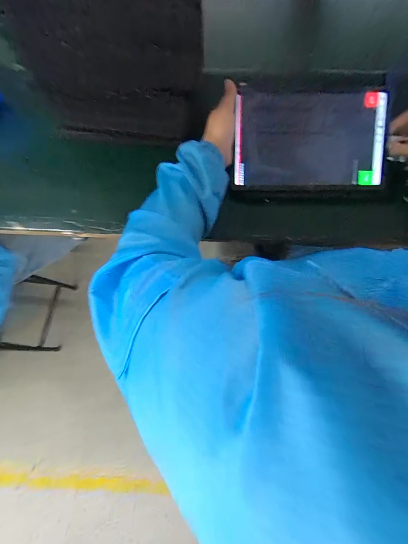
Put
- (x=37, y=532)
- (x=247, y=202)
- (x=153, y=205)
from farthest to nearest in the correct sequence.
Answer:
1. (x=37, y=532)
2. (x=247, y=202)
3. (x=153, y=205)

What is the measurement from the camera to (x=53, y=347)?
3.189ft

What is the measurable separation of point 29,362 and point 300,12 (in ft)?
5.084

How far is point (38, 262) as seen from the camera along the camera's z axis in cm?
84.6

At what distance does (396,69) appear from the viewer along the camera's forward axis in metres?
0.448

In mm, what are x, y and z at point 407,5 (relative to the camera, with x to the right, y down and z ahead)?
(497, -649, 546)

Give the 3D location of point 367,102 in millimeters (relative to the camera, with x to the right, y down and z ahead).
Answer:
(250, -258, 342)

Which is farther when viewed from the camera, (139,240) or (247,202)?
(247,202)

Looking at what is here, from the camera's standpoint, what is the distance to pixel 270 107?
0.338 m

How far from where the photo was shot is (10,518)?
2.861 ft

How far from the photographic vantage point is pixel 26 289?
103.5 cm

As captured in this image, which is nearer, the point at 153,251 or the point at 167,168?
the point at 153,251

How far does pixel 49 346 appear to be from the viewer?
3.174ft

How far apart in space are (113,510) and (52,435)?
393mm

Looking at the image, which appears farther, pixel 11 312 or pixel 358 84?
pixel 11 312

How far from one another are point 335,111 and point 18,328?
1270 mm

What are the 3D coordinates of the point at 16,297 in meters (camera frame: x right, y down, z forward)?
(-0.840, 0.113, 1.004)

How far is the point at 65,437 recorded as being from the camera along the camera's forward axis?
0.872m

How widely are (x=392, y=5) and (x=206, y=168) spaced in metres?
0.725

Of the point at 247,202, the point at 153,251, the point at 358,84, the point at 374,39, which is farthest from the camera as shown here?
the point at 374,39

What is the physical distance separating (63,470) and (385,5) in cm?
172.9

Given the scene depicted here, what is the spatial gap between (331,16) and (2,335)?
148.0cm

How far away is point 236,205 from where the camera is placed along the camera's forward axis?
0.376 meters
